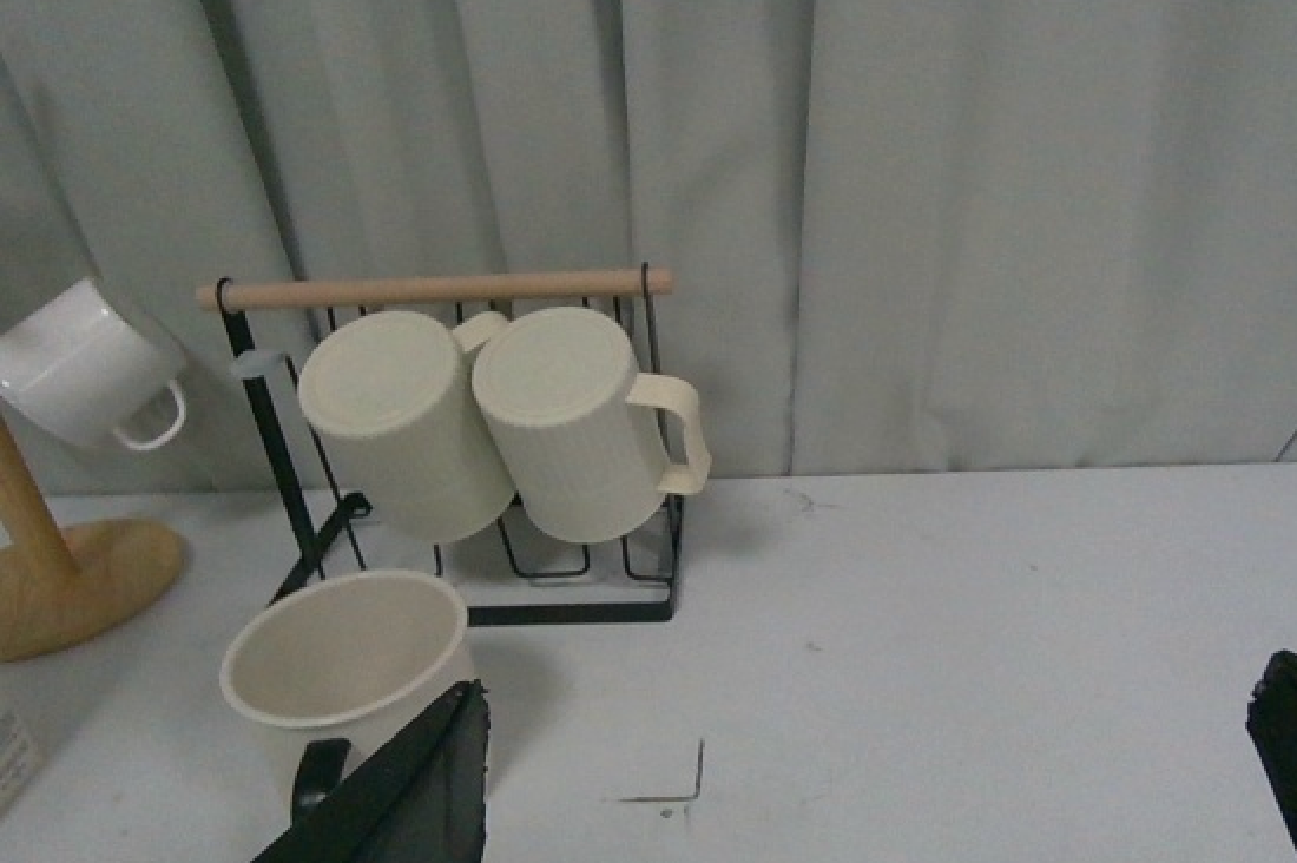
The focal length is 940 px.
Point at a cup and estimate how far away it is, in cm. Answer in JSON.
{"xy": [81, 371], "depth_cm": 48.0}
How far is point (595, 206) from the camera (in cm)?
51.3
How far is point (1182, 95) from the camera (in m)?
0.49
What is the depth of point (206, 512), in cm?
62.0
